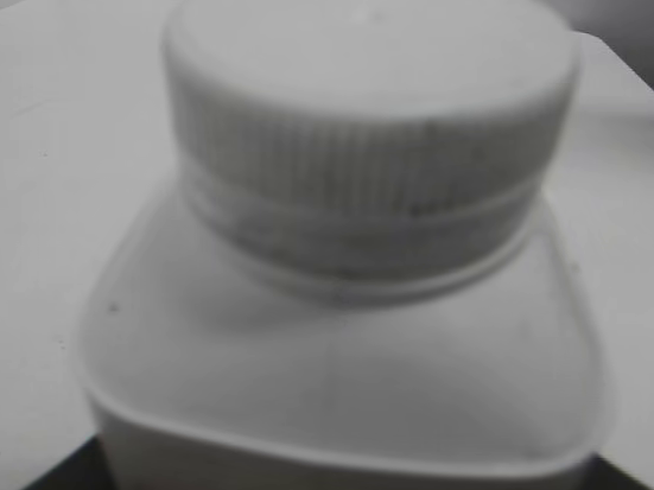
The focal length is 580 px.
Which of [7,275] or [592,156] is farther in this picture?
[592,156]

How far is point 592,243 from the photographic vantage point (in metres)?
0.260

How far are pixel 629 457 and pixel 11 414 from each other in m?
0.177

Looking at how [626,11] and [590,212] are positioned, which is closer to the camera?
[590,212]

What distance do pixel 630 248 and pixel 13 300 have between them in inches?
9.76

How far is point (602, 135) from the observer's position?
353mm

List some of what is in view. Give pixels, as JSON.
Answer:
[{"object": "yili changqing bottle", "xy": [343, 379]}, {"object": "cap", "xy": [370, 123]}]

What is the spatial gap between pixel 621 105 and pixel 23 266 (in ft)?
1.234

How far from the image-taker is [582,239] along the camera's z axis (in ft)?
0.856

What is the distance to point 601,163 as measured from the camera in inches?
12.75

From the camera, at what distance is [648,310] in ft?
0.759

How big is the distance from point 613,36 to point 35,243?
51.6cm

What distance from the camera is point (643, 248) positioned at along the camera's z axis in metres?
0.264

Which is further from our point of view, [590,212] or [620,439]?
[590,212]

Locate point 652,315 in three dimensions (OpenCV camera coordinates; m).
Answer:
(0.126, 0.027, 0.230)

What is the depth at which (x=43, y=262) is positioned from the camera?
205 millimetres

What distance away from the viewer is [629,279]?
0.802ft

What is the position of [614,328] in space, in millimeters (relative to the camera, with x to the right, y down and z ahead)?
(106, 31, 218)
